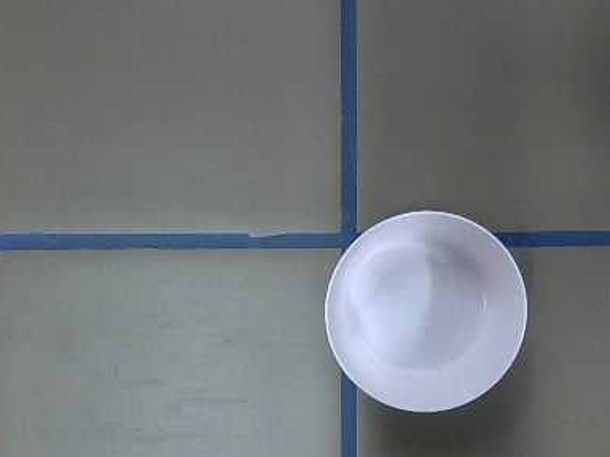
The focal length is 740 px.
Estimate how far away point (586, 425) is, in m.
0.485
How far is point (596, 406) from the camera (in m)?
0.484
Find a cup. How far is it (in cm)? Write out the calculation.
Position in the image: (424, 308)
Edges: (355, 382), (497, 240)
Span in the image = sqrt((497 - 355)^2 + (382 - 240)^2) = 201 px
True span: about 11.9 cm
Distance from the camera = focal length * true span / span in the image = 740 * 11.9 / 201 = 43.8 cm
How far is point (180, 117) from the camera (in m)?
0.462
